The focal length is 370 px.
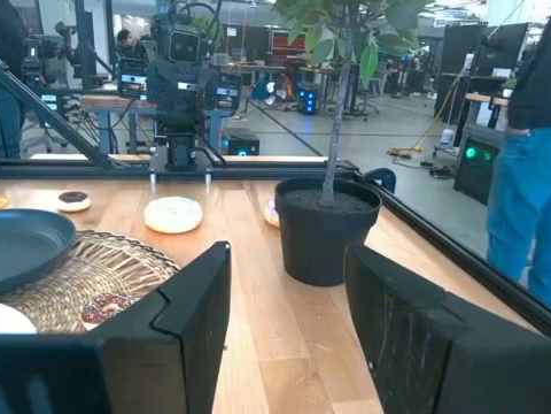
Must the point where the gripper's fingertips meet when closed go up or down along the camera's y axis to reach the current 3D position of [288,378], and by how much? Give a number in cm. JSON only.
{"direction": "down", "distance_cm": 12.3}

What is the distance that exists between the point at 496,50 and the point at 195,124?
4.53 m

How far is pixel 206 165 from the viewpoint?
0.79m

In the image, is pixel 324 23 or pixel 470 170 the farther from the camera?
pixel 470 170

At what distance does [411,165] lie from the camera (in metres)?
4.52

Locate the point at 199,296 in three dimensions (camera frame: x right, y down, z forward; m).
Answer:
(-0.015, 0.017, 0.071)

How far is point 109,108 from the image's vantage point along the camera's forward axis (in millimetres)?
2002

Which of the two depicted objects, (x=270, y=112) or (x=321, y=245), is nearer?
(x=321, y=245)

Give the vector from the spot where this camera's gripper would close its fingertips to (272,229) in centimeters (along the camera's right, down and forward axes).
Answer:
(-0.8, 1.6, 46.4)

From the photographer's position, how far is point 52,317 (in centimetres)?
33.2

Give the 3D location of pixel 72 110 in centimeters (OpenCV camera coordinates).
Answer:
(-120.1, -56.8, 211.7)

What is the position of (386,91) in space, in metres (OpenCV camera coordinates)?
(1.499, -1.573, 5.172)

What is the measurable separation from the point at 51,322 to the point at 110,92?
209.1cm

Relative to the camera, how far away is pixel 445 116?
4.75m

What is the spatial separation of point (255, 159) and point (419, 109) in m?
4.75

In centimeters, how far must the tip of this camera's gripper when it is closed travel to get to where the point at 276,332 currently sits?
27.0

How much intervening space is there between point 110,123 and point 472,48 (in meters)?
4.07

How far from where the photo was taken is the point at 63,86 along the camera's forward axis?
2190 millimetres

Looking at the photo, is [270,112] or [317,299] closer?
[317,299]

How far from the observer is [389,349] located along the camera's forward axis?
81 mm

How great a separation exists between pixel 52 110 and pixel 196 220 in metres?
0.39

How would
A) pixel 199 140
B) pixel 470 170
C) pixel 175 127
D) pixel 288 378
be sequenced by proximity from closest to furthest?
pixel 288 378 → pixel 175 127 → pixel 199 140 → pixel 470 170

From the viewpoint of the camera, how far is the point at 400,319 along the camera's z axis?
0.252ft

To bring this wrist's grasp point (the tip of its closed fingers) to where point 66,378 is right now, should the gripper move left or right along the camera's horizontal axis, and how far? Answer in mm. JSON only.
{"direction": "left", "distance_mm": 22}

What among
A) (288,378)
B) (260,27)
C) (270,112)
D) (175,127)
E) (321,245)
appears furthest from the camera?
(270,112)

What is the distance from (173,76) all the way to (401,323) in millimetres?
556

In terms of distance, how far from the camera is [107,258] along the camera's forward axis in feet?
1.44
